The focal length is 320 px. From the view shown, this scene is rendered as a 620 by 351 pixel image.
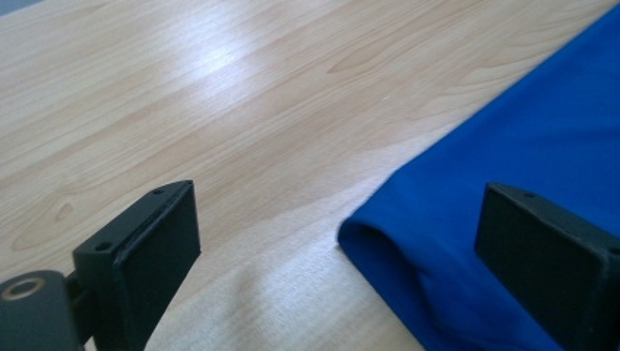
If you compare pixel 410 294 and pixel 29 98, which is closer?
pixel 410 294

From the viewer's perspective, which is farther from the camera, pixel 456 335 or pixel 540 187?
pixel 540 187

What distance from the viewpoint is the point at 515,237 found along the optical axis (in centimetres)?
7.8

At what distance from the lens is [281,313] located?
121 mm

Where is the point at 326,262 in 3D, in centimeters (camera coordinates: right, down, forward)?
(0.7, 3.6, 13.1)

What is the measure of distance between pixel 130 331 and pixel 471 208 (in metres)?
0.123

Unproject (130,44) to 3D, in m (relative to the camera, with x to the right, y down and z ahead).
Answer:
(-0.122, -0.089, 0.214)

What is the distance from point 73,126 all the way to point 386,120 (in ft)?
0.571

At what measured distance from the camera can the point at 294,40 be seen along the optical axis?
0.679 ft

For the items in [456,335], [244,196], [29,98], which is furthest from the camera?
[29,98]

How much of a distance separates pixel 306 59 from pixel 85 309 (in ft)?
0.570

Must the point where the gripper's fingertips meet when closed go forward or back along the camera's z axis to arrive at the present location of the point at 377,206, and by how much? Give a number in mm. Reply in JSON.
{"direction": "forward", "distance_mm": 23}

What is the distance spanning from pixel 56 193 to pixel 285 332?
13.1 cm

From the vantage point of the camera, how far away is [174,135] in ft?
0.558

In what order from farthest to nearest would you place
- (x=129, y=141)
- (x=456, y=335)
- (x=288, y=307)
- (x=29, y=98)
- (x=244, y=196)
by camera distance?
1. (x=29, y=98)
2. (x=129, y=141)
3. (x=244, y=196)
4. (x=288, y=307)
5. (x=456, y=335)

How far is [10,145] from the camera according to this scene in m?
0.173

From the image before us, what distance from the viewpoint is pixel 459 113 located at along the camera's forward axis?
16.8 centimetres

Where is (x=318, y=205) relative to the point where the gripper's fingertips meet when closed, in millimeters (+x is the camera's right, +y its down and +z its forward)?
(-6, 6, 31)

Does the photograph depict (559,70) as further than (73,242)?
Yes

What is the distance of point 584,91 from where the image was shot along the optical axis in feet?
0.559

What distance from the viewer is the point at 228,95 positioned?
183 millimetres

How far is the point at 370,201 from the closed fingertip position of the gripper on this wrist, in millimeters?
33

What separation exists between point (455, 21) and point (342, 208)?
0.516ft

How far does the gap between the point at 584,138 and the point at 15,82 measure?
1.076 ft

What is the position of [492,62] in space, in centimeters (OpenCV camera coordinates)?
(10.8, -6.7, 18.6)

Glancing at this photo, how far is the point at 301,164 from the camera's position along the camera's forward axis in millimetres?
156

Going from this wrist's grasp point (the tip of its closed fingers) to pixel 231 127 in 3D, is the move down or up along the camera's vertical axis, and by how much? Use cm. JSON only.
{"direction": "up", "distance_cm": 3.3}
